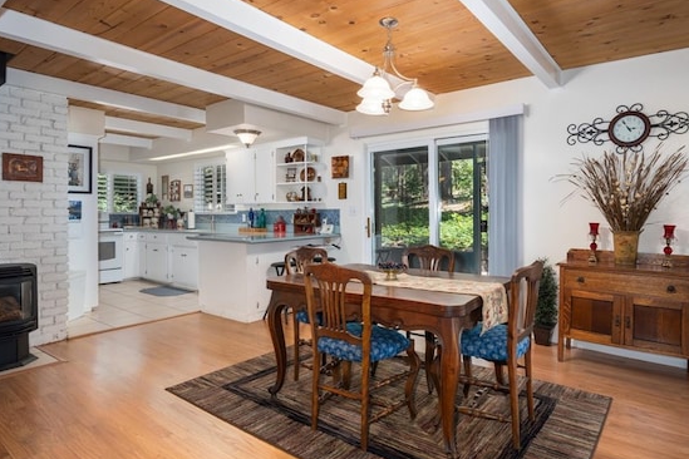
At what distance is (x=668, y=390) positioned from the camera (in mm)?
2888

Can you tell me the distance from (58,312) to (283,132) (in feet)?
9.54

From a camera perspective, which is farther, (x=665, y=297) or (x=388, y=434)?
(x=665, y=297)

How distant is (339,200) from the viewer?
5.47 metres

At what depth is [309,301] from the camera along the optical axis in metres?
2.31

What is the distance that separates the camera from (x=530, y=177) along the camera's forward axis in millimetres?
3971

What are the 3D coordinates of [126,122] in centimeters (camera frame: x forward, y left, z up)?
(584, 295, 145)

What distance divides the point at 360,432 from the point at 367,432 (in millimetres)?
158

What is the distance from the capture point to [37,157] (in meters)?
3.98

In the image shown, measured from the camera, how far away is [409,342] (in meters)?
2.52

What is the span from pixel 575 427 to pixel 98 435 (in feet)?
8.68

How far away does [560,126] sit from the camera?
3.79 metres

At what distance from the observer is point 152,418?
8.50 feet

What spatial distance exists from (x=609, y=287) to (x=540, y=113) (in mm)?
1683

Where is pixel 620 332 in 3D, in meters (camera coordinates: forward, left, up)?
(3.15, -2.07, -0.77)

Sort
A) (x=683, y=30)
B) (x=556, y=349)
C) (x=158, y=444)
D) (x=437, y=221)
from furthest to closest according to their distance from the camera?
(x=437, y=221)
(x=556, y=349)
(x=683, y=30)
(x=158, y=444)

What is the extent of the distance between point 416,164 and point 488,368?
238 cm

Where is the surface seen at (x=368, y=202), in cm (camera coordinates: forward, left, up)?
(523, -30, 33)

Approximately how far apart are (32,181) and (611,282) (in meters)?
4.99

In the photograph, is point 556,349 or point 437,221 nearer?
point 556,349

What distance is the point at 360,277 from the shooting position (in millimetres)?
2053

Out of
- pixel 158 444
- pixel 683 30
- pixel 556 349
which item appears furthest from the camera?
pixel 556 349

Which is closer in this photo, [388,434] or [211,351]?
[388,434]
